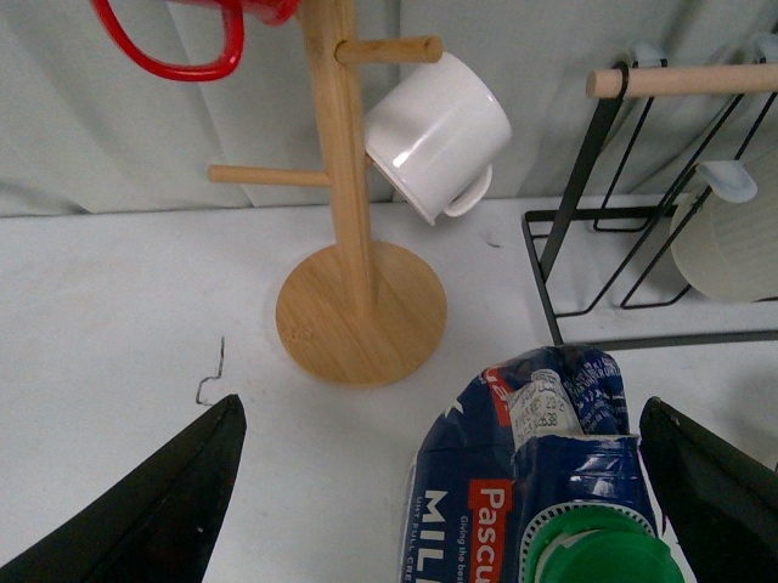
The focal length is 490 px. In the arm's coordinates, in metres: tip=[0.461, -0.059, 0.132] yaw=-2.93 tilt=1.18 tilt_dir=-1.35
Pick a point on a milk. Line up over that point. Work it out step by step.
Milk: pixel (535, 487)
Going straight down, the gripper lands at: (408, 519)
Offset right in the image ≈ 0.024 m
Offset up in the image ≈ -0.013 m (as if seen from straight overhead; perspective puts the point's pixel above the landing spot)
Image right, in the arm's axes = (cos(yaw), sin(yaw)) = (cos(-2.93), sin(-2.93)) = (-0.978, -0.210)
Image up, in the arm's axes = (-sin(yaw), cos(yaw)) = (0.210, -0.978)
Move = offset right * image right + offset up * image up = 0.024 * (-0.978, -0.210) + (-0.013) * (0.210, -0.978) = (-0.026, 0.008) m
Target = tip + move = (0.461, -0.059) + (-0.026, 0.008) = (0.435, -0.051) m
Distance to move = sqrt((-0.026)^2 + 0.008^2) = 0.027 m
Lined up before the move (within 0.02 m)? 0.027 >= 0.02, so no
